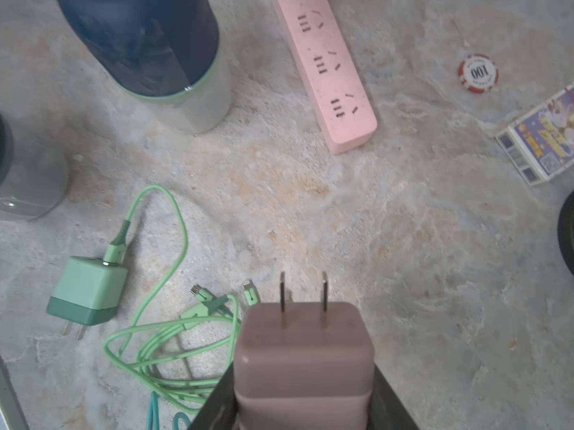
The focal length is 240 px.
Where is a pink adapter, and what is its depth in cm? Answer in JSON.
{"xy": [304, 358], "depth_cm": 6.5}
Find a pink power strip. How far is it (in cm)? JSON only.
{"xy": [330, 74], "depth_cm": 22.6}
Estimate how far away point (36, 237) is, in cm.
23.0
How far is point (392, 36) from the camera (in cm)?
26.3
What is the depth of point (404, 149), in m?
0.247
